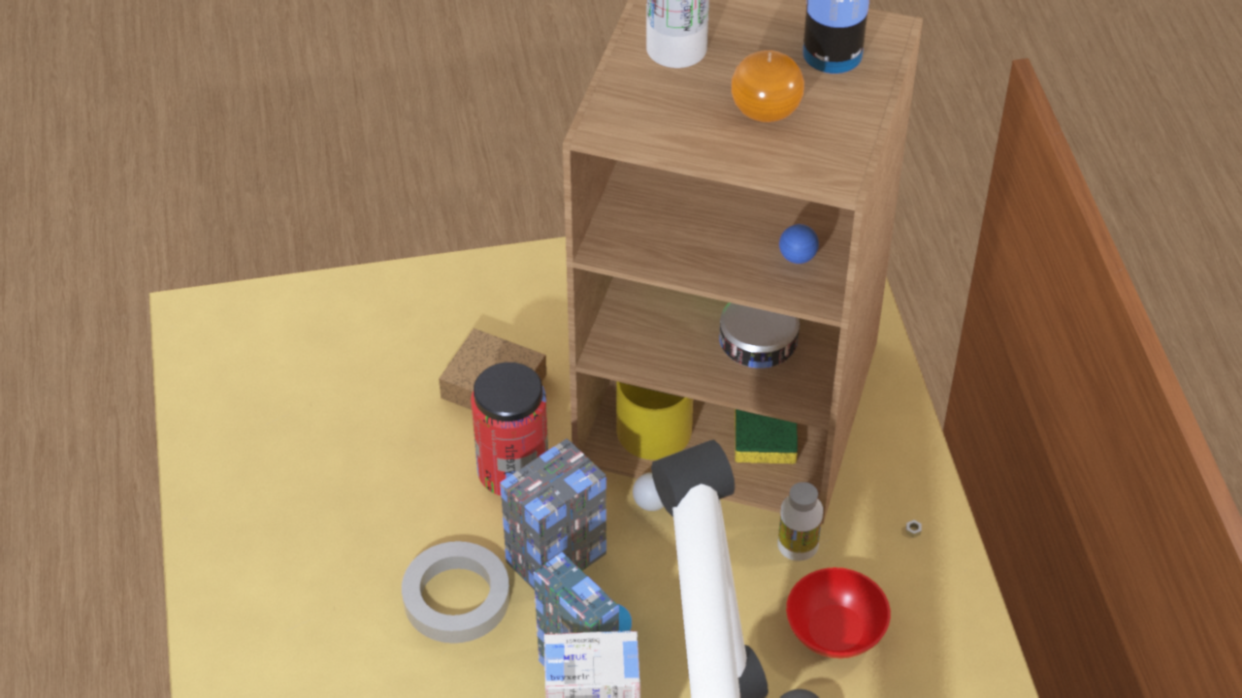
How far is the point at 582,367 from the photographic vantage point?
2249 mm

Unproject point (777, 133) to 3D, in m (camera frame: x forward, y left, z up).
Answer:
(2.006, -0.150, 0.206)

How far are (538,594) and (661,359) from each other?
0.306 m

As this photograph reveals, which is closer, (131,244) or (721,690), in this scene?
(721,690)

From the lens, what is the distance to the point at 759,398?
87.43 inches

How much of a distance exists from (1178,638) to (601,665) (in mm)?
671

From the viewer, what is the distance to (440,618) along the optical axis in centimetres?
221.9

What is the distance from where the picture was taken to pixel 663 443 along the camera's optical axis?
2354mm

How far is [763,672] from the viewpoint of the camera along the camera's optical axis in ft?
6.582

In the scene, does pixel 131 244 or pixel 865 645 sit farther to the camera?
pixel 131 244

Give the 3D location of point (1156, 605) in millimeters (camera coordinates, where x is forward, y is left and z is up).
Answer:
(2314, -590, -283)

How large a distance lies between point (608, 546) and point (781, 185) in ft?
1.748

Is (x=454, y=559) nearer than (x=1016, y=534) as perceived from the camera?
Yes

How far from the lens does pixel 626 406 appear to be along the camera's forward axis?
232.5cm

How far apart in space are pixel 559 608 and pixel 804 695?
26.7 centimetres

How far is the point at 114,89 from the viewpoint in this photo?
13.004ft

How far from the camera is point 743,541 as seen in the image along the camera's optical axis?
91.02 inches
